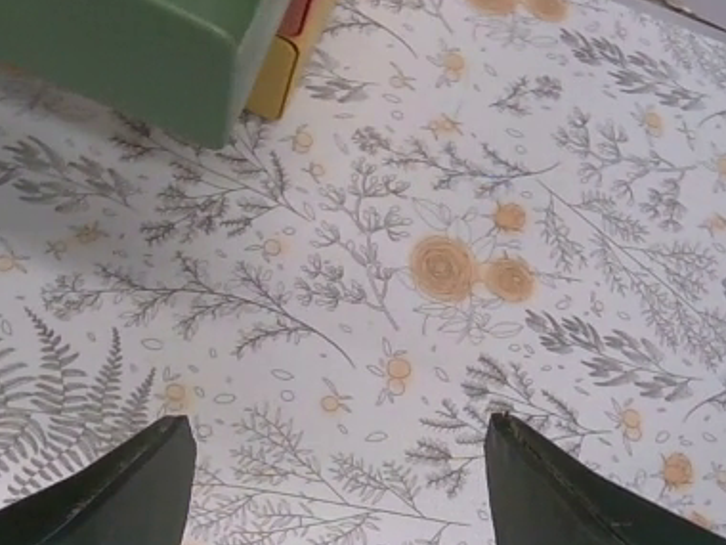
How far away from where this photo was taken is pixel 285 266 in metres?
0.405

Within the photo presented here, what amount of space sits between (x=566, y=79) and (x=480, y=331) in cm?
18.8

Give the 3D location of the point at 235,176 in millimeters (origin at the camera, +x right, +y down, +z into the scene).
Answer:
(-70, -52, 416)

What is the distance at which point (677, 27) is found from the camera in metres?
0.539

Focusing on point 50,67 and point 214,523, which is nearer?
point 50,67

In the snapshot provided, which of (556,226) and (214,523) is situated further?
(556,226)

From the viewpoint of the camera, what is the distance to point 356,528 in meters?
0.364

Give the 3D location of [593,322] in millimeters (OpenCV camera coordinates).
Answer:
(134, 29, 439)

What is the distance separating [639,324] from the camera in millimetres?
446

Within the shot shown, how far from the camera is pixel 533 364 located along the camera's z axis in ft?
1.377

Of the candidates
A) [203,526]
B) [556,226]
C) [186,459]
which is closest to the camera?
[186,459]

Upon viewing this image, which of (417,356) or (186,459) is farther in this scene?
(417,356)

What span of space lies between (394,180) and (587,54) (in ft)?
0.568

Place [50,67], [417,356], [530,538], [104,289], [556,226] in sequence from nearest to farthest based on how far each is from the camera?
[530,538] → [50,67] → [104,289] → [417,356] → [556,226]

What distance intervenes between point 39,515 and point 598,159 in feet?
1.463

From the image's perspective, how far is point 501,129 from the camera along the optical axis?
472 mm

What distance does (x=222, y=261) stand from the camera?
397 mm

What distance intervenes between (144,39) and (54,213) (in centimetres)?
20.0

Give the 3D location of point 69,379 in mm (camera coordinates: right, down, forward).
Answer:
(-142, 52, 356)

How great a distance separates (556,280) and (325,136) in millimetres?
158

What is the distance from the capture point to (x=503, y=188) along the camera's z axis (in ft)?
1.497

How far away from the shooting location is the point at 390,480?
37.7cm

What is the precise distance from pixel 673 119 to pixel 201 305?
13.18 inches
